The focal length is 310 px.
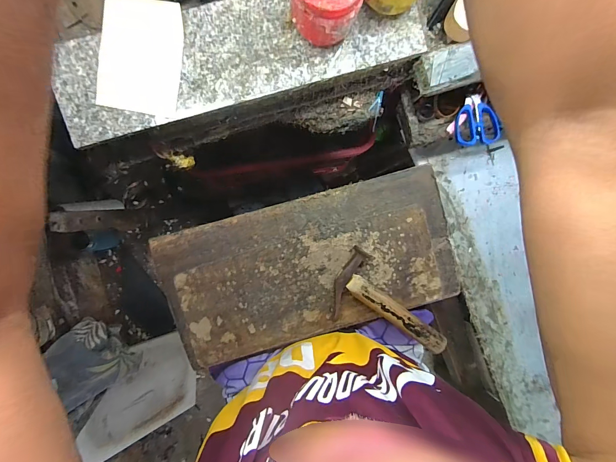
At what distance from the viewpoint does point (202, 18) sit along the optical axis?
47.0 cm

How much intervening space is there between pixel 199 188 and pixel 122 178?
0.262 metres

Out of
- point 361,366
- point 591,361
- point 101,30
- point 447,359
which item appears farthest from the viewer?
point 447,359

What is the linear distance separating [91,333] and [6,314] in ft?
1.679

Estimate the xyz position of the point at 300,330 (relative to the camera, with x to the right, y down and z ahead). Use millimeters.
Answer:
(-13, 180, 560)

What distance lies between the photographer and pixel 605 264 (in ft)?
0.517

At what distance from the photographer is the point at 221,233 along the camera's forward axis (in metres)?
0.539

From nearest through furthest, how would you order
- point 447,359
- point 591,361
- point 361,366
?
point 591,361 → point 361,366 → point 447,359

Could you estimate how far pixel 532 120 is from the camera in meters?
0.192

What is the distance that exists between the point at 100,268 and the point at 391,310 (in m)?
1.012

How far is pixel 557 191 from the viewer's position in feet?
0.589

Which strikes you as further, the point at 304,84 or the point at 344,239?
the point at 344,239

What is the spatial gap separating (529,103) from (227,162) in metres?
0.847

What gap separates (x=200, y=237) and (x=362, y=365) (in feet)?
1.086

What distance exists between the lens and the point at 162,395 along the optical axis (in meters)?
0.996

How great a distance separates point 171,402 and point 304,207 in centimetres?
90.2

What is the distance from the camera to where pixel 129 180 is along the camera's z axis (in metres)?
1.095

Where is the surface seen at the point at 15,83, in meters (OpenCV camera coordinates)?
(-0.150, -0.076, 0.159)

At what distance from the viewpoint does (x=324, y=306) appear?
56.1cm

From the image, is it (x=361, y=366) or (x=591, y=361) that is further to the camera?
(x=361, y=366)

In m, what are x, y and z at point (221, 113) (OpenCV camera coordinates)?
(-0.147, -0.198, 0.525)

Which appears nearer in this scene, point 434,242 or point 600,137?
point 600,137

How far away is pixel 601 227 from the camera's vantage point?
0.162 metres
